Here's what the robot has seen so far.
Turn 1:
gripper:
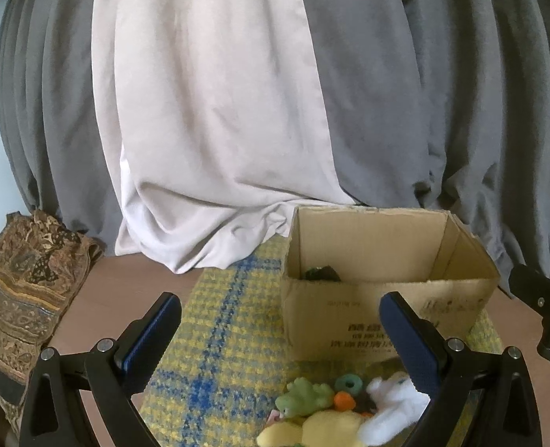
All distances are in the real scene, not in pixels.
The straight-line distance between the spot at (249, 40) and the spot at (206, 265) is 409 mm.
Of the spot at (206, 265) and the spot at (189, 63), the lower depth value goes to the spot at (189, 63).
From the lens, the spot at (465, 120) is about 300 mm away.
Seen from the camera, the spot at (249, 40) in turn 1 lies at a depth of 288 mm.
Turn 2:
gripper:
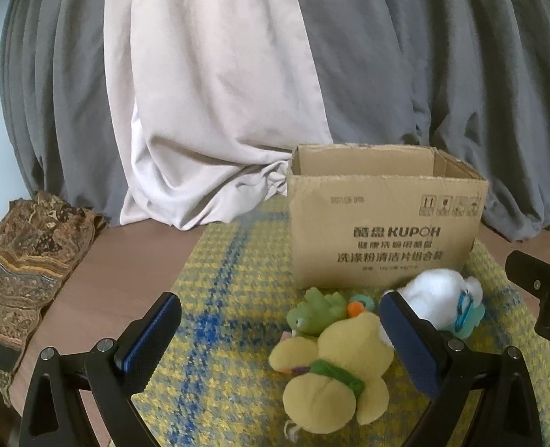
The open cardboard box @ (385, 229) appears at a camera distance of 239 mm.
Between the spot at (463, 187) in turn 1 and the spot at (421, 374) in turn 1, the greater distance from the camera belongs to the spot at (463, 187) in turn 1.
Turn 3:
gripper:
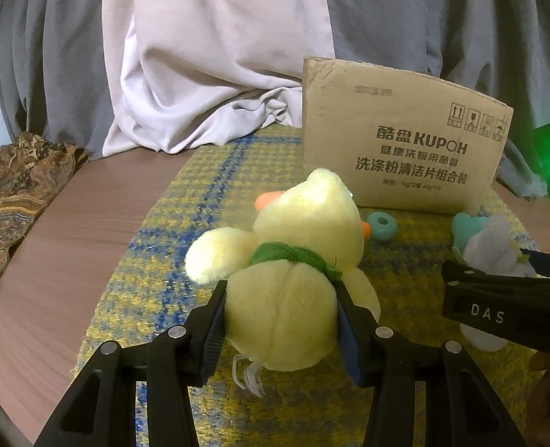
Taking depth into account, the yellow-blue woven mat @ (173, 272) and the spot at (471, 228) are 296 mm apart.
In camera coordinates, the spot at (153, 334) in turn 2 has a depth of 77 mm.
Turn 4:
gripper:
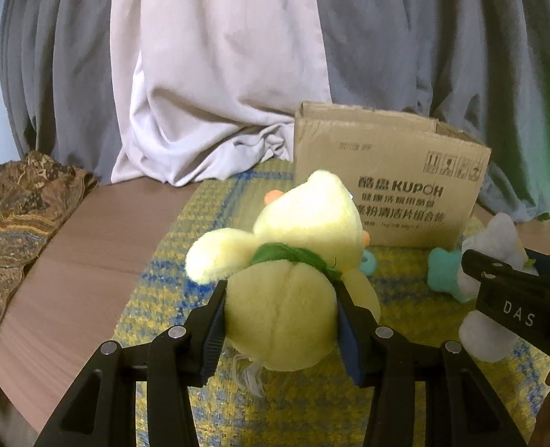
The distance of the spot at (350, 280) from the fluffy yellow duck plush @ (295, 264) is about 39 mm.
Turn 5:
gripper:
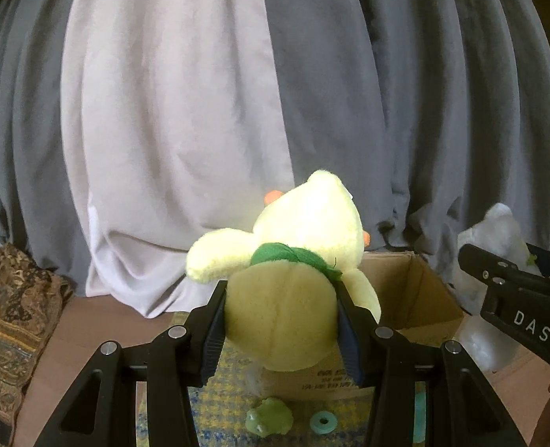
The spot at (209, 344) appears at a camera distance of 74 mm.
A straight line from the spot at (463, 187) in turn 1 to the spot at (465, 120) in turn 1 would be 121 mm long.
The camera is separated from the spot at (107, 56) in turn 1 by 305 mm.
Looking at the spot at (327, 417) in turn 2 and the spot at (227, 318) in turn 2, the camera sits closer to the spot at (327, 417) in turn 2.
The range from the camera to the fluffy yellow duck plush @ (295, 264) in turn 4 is 109 mm.
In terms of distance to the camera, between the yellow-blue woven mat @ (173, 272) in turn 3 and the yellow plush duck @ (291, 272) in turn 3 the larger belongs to the yellow-blue woven mat.
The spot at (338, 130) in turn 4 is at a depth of 213 mm.
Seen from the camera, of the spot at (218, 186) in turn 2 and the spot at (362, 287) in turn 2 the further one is the spot at (218, 186) in turn 2.
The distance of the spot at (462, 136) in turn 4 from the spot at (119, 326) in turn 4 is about 482 mm.
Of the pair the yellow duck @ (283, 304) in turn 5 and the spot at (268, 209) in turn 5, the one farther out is the spot at (268, 209) in turn 5.
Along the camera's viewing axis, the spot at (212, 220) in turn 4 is 351 mm out.
